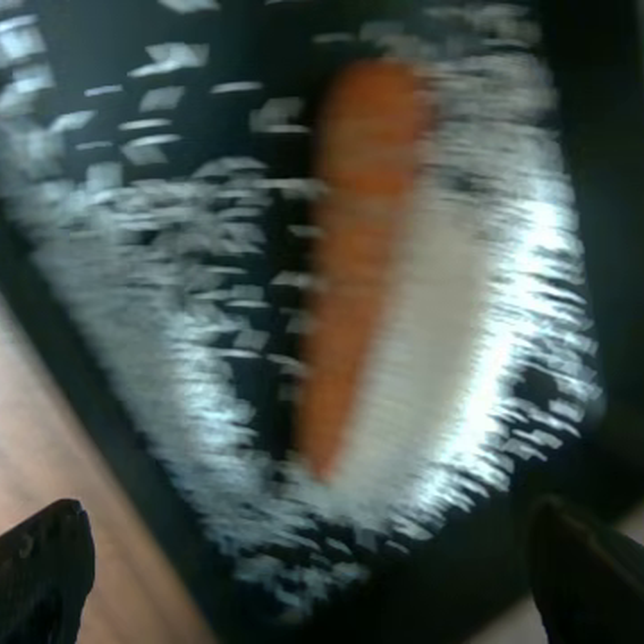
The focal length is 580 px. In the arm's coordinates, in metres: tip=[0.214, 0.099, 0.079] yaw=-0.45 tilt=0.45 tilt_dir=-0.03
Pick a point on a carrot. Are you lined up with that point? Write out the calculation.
Carrot: at (376, 110)
Where the gripper would land: (180, 361)
Error right in the picture ≈ 0.049 m
Error up in the picture ≈ 0.070 m
Picture right, in the arm's axes = (cos(yaw), sin(yaw)) = (cos(-0.45), sin(-0.45)) = (0.900, -0.435)
Picture up, in the arm's axes = (-sin(yaw), cos(yaw)) = (0.435, 0.900)
Move = error right × picture right + error up × picture up = 0.049 × (0.900, -0.435) + 0.070 × (0.435, 0.900) = (0.075, 0.042) m
New position = tip + move = (0.214, 0.099) + (0.075, 0.042) = (0.289, 0.141) m
Distance to move = √(0.075² + 0.042²) = 0.086 m
Lined up (within 0.02 m)? 0.086 ≥ 0.02, so no
